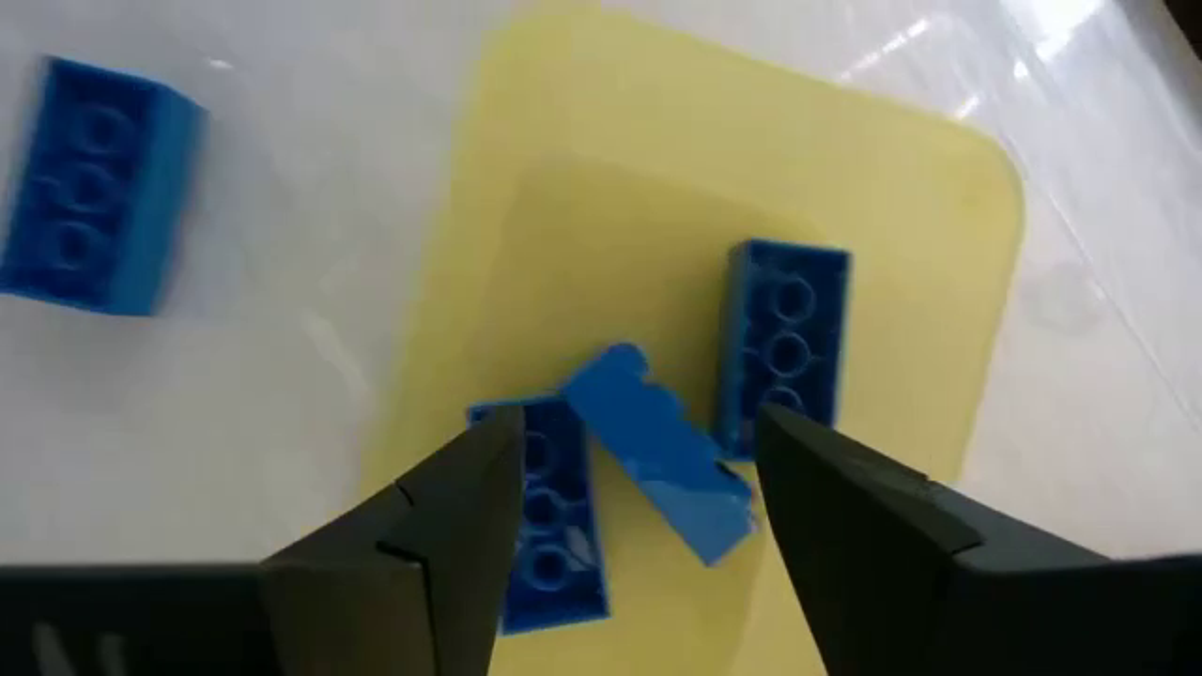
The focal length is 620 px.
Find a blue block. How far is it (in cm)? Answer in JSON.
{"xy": [102, 181], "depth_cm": 16.1}
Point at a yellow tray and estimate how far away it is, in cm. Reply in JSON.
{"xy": [652, 149], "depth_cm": 19.8}
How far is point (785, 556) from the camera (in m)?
0.102
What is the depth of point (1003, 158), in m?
0.211
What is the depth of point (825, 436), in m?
0.093
